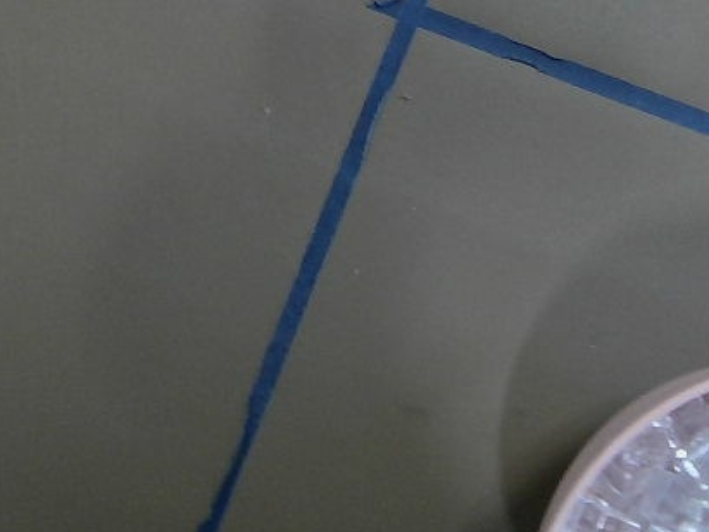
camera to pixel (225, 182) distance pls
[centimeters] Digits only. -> 37.5
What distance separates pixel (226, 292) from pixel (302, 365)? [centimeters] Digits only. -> 4.9
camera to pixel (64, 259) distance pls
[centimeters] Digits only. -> 38.6
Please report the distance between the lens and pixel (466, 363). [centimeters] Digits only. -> 37.2
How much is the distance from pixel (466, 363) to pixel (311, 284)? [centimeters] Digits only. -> 8.1
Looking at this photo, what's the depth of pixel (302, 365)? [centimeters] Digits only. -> 38.0
